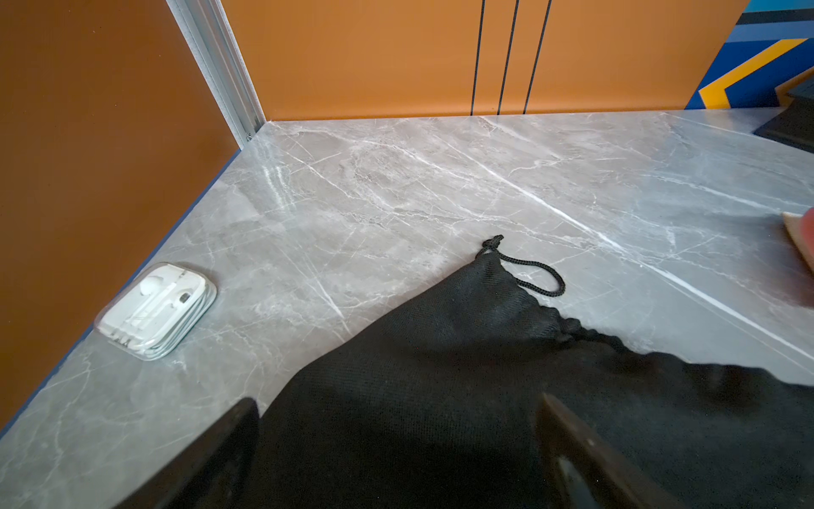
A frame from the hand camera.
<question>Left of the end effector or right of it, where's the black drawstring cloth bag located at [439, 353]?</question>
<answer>Right</answer>
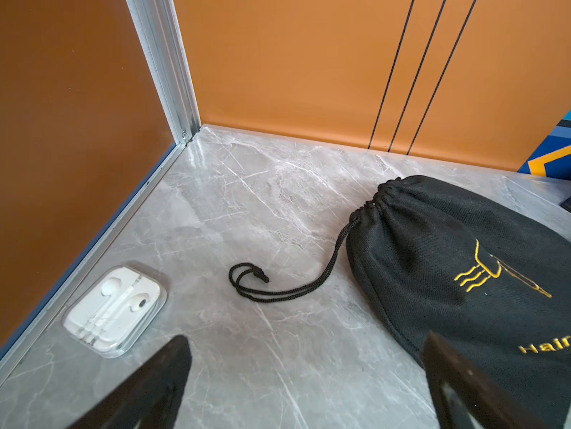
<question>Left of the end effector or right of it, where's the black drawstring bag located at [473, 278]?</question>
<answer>Right</answer>
